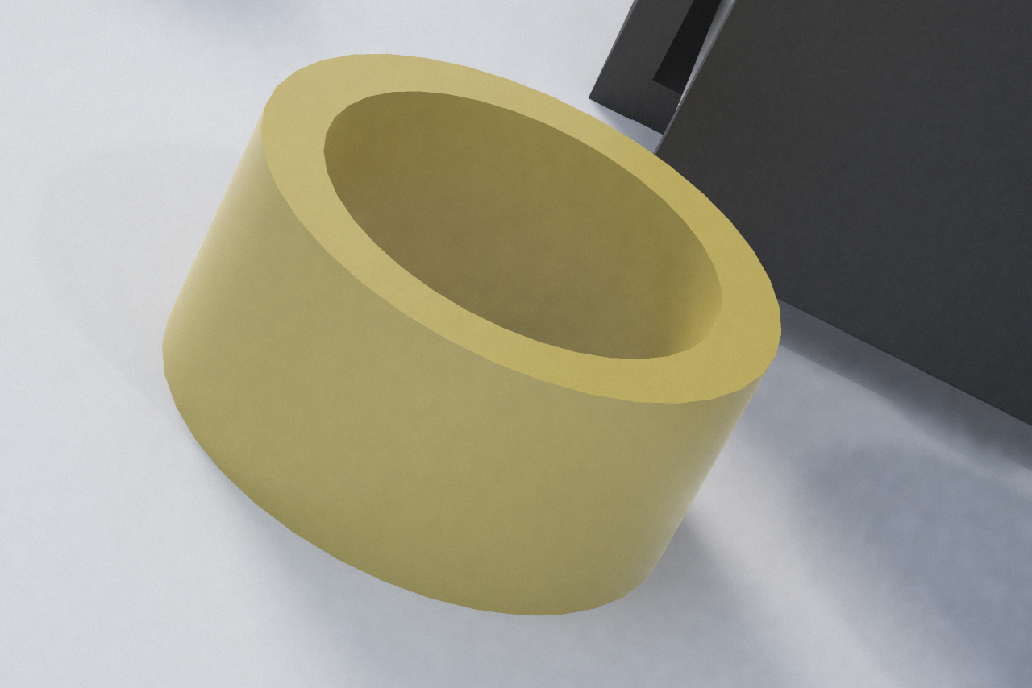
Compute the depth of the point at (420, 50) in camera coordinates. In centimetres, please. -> It's about 76.4 centimetres away.
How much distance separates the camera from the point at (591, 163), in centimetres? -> I'd estimate 65.3 centimetres.
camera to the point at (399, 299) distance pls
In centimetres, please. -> About 58.0 centimetres from the camera.
